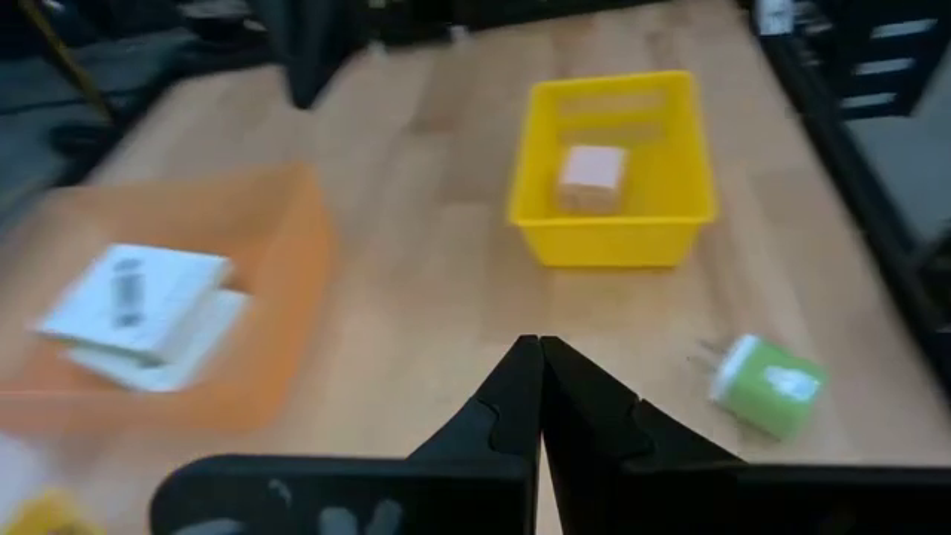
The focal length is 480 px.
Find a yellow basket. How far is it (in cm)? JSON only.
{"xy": [632, 112], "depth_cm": 36.9}
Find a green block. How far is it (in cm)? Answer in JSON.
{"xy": [767, 381], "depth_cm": 22.1}
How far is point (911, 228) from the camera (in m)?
0.28
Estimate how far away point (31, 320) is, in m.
0.38
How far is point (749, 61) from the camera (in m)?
0.44
